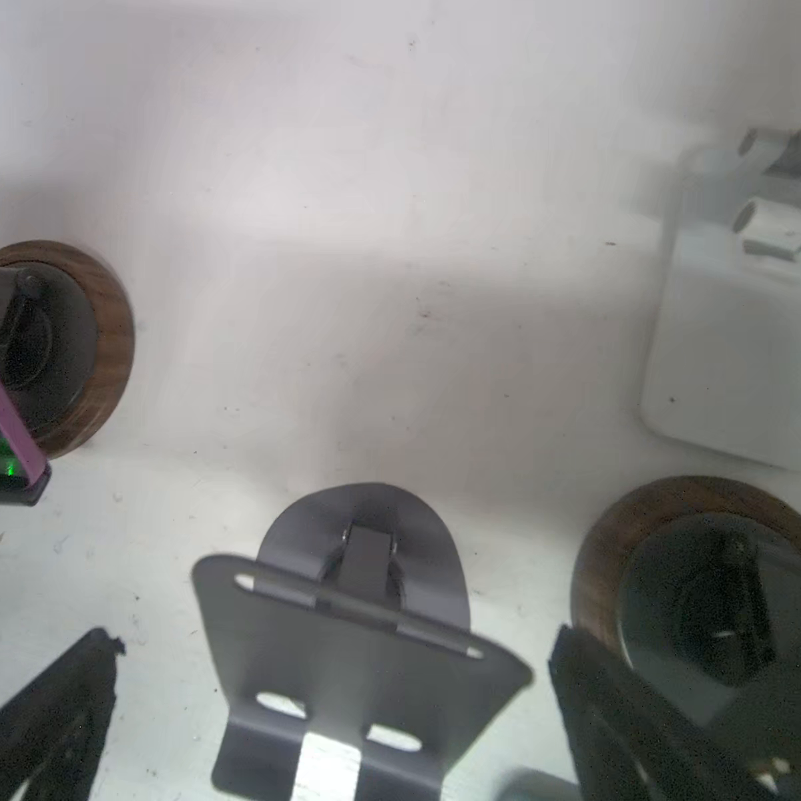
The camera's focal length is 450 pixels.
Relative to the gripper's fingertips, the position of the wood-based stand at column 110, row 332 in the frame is higher.
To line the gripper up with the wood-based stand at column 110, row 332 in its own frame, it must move 2.4 cm up.
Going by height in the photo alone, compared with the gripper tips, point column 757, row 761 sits lower.
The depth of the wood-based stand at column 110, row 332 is 19.4 cm.
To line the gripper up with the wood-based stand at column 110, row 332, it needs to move 9.9 cm left.
